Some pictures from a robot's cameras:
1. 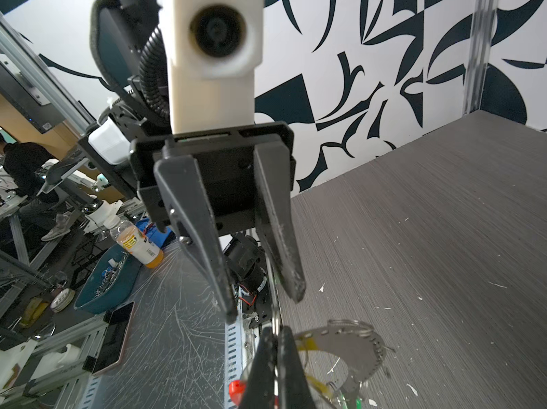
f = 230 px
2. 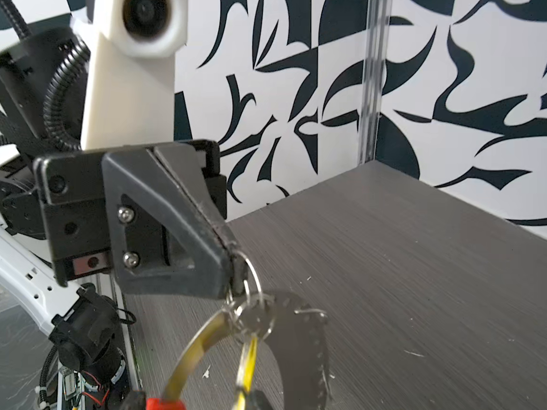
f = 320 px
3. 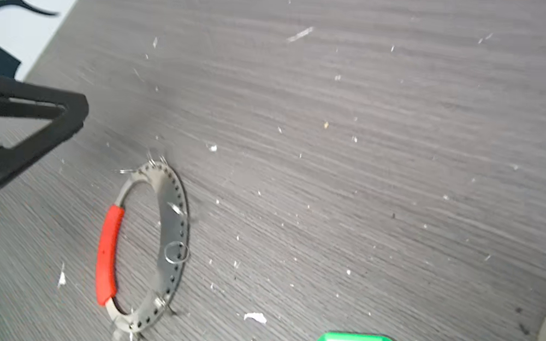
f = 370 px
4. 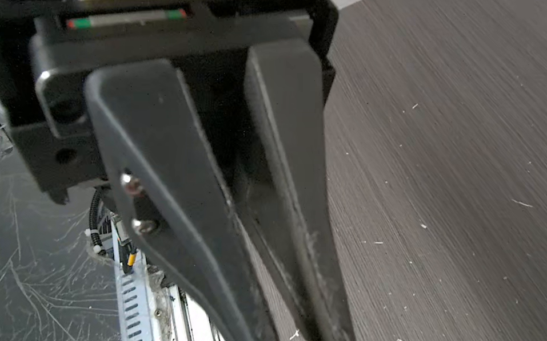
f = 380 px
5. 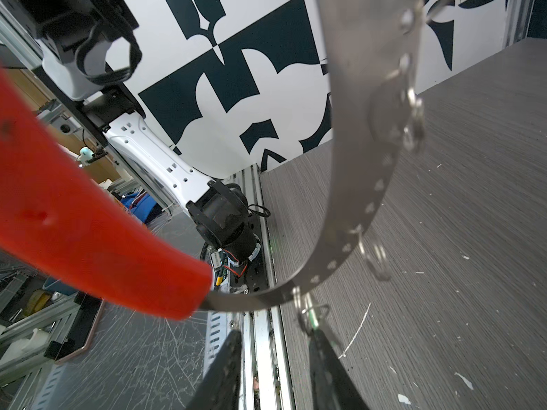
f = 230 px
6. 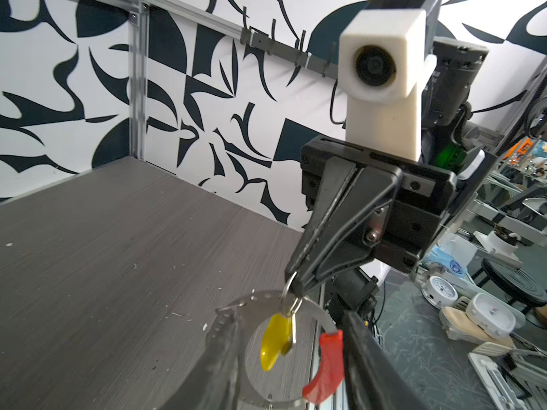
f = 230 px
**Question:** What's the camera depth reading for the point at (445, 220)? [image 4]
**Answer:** The depth is 451 millimetres.

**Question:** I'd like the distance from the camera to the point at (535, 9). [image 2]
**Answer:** About 618 millimetres.

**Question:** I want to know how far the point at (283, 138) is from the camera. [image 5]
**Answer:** Close to 683 millimetres.

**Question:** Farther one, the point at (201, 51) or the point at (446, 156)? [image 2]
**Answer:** The point at (446, 156), I'd say.

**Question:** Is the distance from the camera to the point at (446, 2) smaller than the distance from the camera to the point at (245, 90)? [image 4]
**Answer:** No.

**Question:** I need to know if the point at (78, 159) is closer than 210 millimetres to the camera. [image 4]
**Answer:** Yes.

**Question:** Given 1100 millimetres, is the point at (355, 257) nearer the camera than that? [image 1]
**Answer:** Yes.

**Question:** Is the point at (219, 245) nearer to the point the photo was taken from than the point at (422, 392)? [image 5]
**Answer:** No.

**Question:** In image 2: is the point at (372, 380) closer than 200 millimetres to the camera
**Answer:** No.

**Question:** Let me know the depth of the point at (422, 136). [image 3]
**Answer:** About 228 millimetres from the camera.

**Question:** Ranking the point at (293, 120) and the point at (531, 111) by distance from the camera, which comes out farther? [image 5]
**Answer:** I think the point at (293, 120).

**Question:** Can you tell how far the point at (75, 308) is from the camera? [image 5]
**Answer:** About 578 millimetres.

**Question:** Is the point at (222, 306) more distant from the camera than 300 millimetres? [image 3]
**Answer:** No.

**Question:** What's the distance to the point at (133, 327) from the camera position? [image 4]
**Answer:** That's 466 millimetres.

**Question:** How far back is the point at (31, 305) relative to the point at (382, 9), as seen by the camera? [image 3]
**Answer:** About 55 millimetres further away.

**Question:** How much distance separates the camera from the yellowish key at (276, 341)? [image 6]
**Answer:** Maybe 116 millimetres.

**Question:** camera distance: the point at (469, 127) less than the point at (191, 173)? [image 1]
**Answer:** No.

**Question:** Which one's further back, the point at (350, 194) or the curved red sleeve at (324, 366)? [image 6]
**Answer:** The point at (350, 194).

